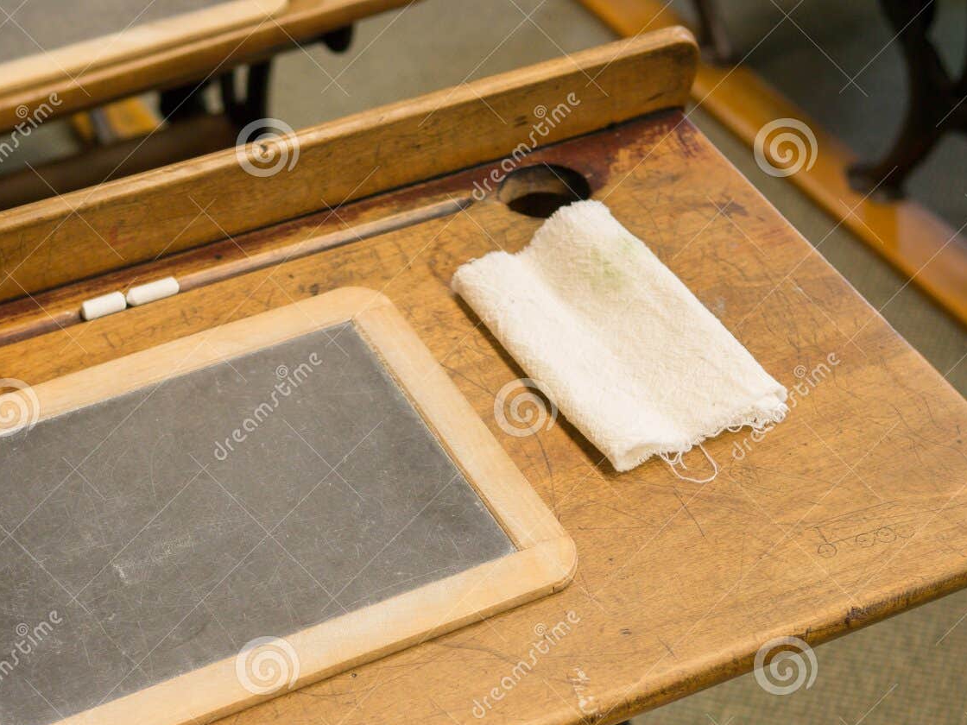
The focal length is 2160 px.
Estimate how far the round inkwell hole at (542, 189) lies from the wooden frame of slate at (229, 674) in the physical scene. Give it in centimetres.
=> 34.9
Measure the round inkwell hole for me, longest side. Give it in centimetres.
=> 4.8
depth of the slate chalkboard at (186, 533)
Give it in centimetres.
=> 97.2
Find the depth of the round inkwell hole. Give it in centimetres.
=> 113.1
